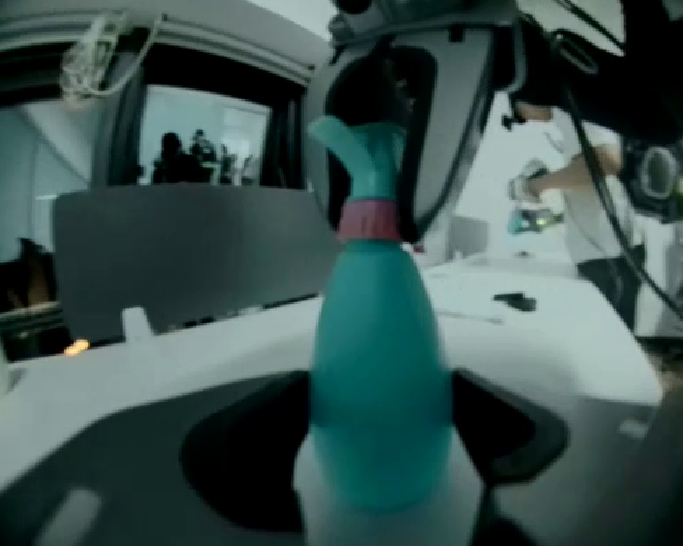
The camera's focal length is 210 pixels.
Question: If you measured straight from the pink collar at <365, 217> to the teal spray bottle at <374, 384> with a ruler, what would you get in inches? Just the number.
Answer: 2.2

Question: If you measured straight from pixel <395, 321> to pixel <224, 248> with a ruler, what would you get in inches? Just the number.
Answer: 15.4

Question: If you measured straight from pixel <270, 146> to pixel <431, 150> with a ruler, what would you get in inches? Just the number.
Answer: 48.6

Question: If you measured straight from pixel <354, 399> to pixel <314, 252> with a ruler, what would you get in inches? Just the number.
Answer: 17.4

